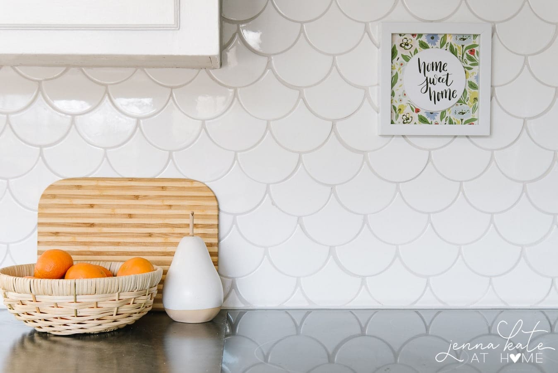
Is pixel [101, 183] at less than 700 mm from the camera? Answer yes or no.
No.
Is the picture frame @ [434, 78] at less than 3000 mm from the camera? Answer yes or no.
Yes.
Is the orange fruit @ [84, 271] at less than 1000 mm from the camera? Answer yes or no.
No.
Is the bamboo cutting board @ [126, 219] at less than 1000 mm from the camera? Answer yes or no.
No.
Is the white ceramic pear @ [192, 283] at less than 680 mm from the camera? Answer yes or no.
No.
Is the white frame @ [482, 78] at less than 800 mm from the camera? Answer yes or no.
No.
